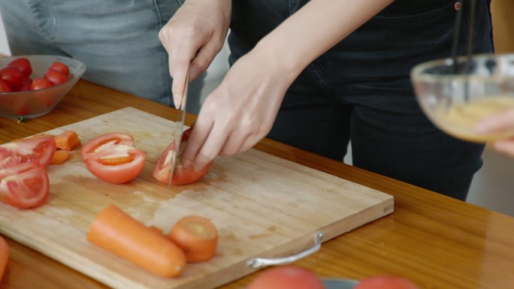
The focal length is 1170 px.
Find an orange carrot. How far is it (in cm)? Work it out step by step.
Pixel: (136, 242)
Opposite edges: (93, 221), (183, 269)
Apparent size = sqrt((183 - 93)^2 + (269 - 221)^2) = 102 px
Real size: about 10.9 cm
Depth = focal length * real size / apparent size = 1170 * 10.9 / 102 = 125.0 cm
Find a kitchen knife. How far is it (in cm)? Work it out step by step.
Pixel: (179, 127)
Opposite edges: (169, 188), (190, 64)
Apparent size = sqrt((190 - 169)^2 + (188 - 64)^2) = 126 px
Real size: about 15.1 cm
Depth = focal length * real size / apparent size = 1170 * 15.1 / 126 = 140.2 cm
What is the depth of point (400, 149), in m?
1.617
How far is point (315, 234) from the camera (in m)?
1.342
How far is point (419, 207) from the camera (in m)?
1.429
